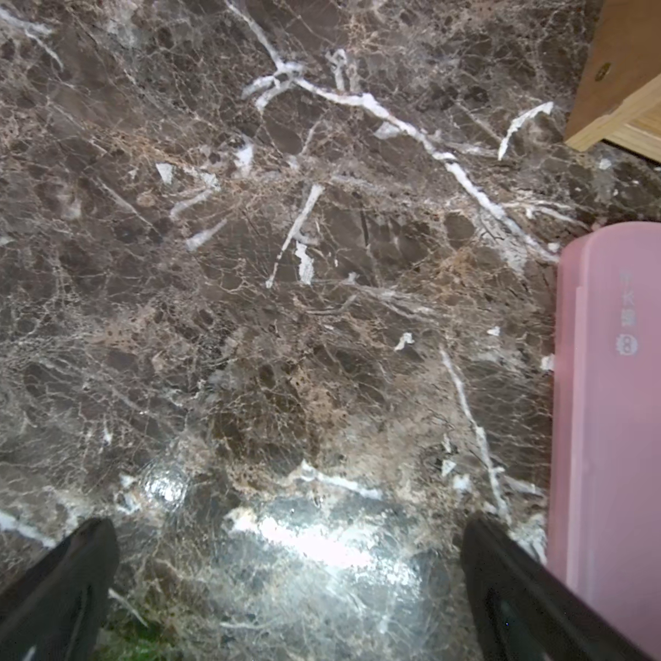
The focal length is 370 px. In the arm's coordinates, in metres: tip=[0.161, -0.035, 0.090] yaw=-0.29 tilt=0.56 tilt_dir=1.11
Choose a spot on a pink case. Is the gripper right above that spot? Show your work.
Pink case: at (642, 448)
Spot straight below the gripper: (269, 456)
Offset right in the picture ≈ 0.176 m
Offset up in the picture ≈ 0.002 m
Picture right, in the arm's axes = (cos(yaw), sin(yaw)) = (cos(-0.29), sin(-0.29)) = (0.958, -0.286)
Picture up, in the arm's axes = (-sin(yaw), cos(yaw)) = (0.286, 0.958)
Move = offset right × picture right + offset up × picture up = 0.176 × (0.958, -0.286) + 0.002 × (0.286, 0.958) = (0.169, -0.048) m
Goal = tip + move = (0.161, -0.035) + (0.169, -0.048) = (0.330, -0.083) m
Length of the move = √(0.169² + (-0.048)²) = 0.176 m
Lined up (within 0.02 m)? 0.176 ≥ 0.02, so no
